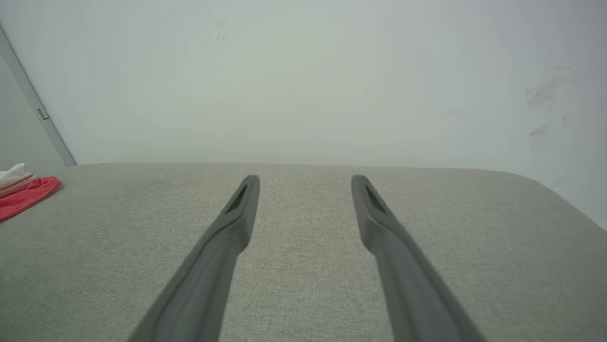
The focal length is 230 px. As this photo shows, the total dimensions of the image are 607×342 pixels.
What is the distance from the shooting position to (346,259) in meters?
0.25

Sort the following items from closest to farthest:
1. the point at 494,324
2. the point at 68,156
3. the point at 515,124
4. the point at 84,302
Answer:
the point at 494,324, the point at 84,302, the point at 515,124, the point at 68,156

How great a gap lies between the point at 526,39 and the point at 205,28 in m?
0.71

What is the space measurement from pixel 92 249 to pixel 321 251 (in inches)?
11.44

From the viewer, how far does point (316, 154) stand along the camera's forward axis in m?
0.64

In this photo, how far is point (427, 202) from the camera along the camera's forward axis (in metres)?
0.34

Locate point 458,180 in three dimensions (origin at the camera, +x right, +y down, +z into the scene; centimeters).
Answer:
(27.3, 2.1, 39.9)

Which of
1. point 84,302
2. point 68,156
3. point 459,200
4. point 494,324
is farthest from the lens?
point 68,156

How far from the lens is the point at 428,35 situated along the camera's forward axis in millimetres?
484

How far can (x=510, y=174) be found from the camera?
0.43 meters

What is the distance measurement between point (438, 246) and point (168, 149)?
0.74 m

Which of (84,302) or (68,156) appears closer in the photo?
(84,302)

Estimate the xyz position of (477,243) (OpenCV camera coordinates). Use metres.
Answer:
(0.208, 0.089, 0.267)

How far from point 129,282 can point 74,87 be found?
741 millimetres

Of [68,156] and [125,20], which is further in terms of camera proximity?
[68,156]

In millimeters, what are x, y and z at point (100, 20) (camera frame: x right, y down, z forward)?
(-512, -374, 562)

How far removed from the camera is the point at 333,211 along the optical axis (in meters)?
0.33

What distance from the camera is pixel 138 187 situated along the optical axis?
1.373 feet

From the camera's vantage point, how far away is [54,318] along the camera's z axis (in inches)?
8.37

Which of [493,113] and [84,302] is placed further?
[493,113]

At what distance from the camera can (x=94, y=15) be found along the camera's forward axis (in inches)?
21.98

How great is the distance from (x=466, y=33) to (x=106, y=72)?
0.90 m

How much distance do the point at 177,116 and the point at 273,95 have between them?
292mm
